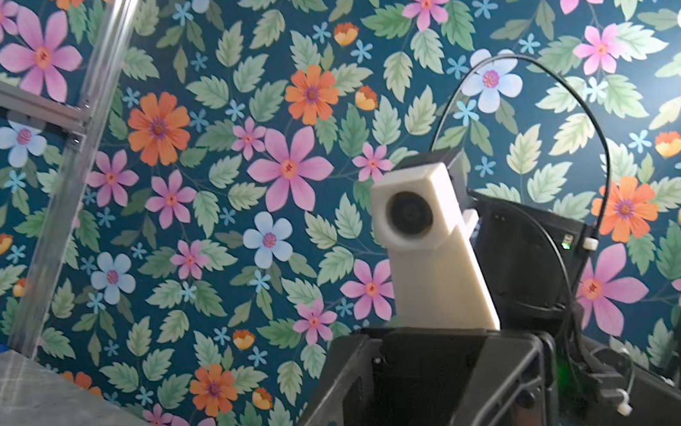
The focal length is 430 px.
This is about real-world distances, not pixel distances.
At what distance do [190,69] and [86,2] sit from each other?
179mm

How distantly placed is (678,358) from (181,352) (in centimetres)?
77.2

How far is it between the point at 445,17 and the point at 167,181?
1.717 ft

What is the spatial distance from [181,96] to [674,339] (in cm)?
85.4

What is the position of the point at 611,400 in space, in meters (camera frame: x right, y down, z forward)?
(0.173, 0.113, 0.270)

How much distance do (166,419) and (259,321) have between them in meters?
0.244

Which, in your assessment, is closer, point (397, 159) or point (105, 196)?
point (397, 159)

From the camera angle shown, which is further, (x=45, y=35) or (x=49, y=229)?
(x=49, y=229)

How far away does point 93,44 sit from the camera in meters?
0.759

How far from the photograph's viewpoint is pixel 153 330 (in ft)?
2.472

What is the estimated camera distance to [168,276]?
0.755m

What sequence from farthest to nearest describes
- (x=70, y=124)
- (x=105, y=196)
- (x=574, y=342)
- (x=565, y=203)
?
(x=105, y=196)
(x=70, y=124)
(x=565, y=203)
(x=574, y=342)

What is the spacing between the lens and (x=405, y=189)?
199 mm

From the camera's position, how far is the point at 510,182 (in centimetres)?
67.7

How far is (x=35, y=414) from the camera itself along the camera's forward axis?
0.592 m

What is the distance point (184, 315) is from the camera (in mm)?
747

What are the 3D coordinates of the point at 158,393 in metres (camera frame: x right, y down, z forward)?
(-0.330, 0.307, 0.745)

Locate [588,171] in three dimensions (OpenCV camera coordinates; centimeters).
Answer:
(36.7, -5.3, 66.0)

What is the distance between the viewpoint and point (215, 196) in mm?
751

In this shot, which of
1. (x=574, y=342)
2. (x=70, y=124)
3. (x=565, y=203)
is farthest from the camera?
(x=70, y=124)

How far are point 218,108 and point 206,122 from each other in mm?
30

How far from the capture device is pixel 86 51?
0.752 meters

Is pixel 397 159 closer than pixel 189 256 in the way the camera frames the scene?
Yes
